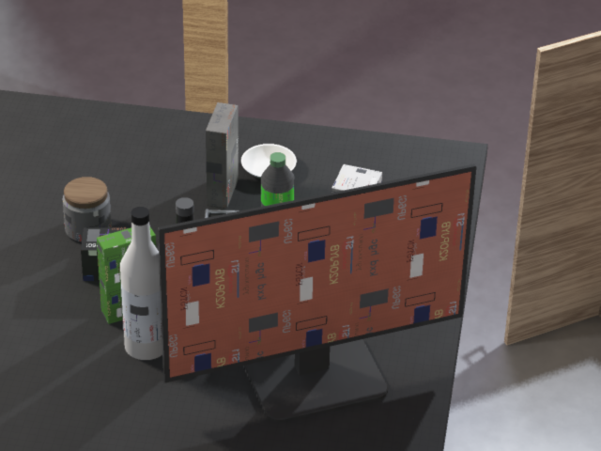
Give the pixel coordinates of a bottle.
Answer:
(141, 291)

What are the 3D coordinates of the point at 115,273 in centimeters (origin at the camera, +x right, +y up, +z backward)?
(-32.3, -8.4, -336.1)

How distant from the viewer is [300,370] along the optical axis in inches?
130.48

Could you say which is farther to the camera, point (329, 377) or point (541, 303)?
point (541, 303)

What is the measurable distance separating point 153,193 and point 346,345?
564 millimetres

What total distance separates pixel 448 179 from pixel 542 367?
1.60m

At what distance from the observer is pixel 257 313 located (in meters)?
3.18

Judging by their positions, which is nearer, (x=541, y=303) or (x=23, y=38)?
(x=541, y=303)

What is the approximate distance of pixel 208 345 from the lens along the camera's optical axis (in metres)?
3.19

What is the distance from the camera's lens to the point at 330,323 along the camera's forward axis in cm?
325.2

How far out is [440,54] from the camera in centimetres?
565.1

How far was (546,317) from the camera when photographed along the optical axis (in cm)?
469.5

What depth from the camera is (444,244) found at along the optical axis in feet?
10.58

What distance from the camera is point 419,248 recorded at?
3211 millimetres

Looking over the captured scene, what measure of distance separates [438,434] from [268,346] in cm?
32.1

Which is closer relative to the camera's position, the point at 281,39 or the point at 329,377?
the point at 329,377

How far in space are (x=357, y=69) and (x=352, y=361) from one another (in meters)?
2.34

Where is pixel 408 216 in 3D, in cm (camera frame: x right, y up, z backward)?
(17.6, 1.5, -315.7)

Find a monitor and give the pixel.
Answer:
(314,287)
